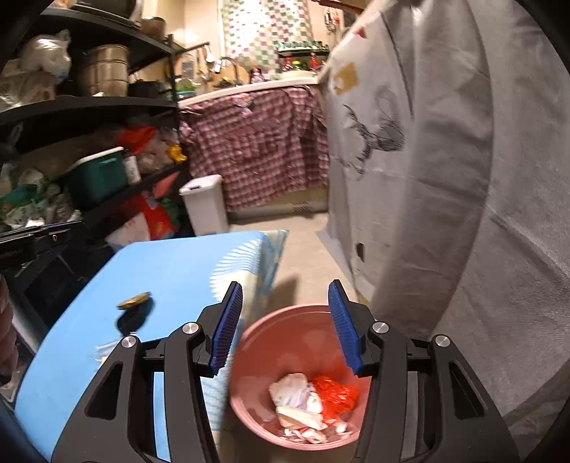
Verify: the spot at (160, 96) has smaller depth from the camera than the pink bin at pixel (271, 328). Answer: No.
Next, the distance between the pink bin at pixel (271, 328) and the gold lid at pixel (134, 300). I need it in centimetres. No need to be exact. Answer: About 25 cm.
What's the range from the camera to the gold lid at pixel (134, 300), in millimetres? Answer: About 306 mm.
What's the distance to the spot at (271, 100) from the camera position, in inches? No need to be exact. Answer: About 41 in.
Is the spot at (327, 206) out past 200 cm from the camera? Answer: No.
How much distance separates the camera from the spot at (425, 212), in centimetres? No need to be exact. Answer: About 23 cm.
